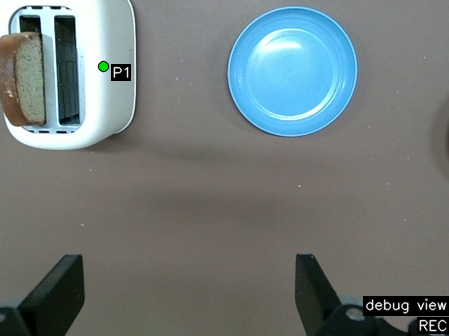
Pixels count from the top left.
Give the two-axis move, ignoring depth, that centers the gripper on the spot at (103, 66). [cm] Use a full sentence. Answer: Lining the jaws up with the spot at (103, 66) requires a translation of 12cm left and 11cm up.
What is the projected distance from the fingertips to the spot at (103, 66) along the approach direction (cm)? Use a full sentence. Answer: In the pointing direction, the distance still to close between the jaws and the spot at (103, 66) is 28cm.
